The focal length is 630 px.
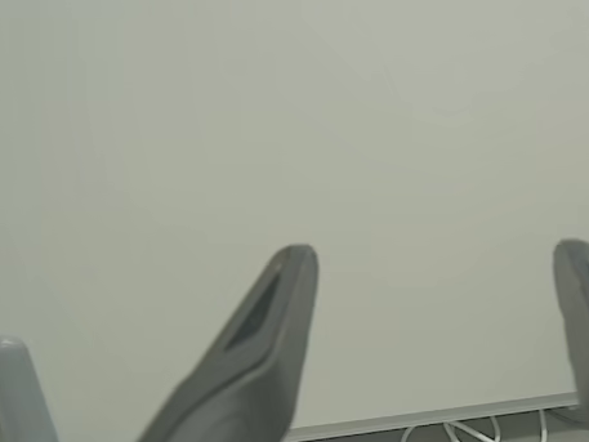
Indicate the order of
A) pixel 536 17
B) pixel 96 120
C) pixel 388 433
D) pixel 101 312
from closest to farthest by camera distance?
pixel 536 17, pixel 96 120, pixel 101 312, pixel 388 433

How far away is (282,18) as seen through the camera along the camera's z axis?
0.615 metres

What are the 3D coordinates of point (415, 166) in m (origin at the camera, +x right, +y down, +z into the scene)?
(0.128, -0.058, 0.661)

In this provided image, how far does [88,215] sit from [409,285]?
342 millimetres

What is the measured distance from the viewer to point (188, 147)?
2.196ft

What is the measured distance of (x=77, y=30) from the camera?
63.5 centimetres

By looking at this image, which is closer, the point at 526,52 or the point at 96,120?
the point at 526,52

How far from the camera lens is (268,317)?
0.094 m

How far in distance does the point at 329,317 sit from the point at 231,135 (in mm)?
231

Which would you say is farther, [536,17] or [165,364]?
[165,364]

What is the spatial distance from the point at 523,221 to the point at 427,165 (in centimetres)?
13.1

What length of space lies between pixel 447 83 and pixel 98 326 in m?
0.460

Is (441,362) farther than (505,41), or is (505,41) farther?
(441,362)

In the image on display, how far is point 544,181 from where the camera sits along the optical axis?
65.7cm

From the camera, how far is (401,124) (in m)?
0.645

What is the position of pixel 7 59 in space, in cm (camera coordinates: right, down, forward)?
(-25.7, -14.9, 65.0)

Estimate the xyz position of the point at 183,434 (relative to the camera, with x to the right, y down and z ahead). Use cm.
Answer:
(-1.2, 2.4, 7.6)

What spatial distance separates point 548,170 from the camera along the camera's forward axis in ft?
2.139

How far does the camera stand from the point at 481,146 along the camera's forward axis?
647mm

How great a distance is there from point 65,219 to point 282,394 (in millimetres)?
658

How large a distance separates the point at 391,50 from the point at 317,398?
1.372 ft

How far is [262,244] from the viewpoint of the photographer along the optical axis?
2.310 ft

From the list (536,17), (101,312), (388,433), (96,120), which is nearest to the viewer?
(536,17)
